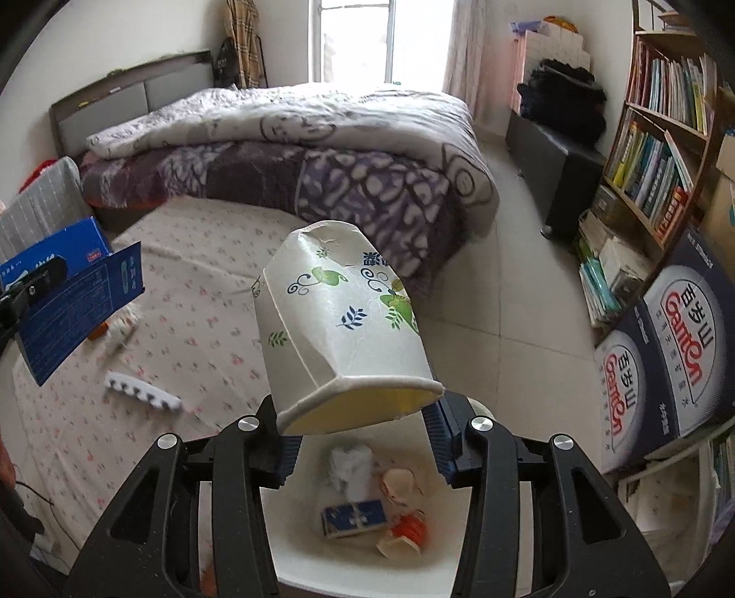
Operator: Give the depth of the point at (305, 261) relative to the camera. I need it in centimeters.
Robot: 9.2 centimeters.
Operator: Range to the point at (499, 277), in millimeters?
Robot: 803 millimeters.
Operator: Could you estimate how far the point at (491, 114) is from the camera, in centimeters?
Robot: 176.3 centimeters.
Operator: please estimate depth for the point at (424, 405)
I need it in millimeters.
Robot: 84 millimeters.
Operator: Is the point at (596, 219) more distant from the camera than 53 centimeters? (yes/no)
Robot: Yes.
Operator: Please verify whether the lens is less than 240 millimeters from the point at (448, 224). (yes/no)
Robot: No.
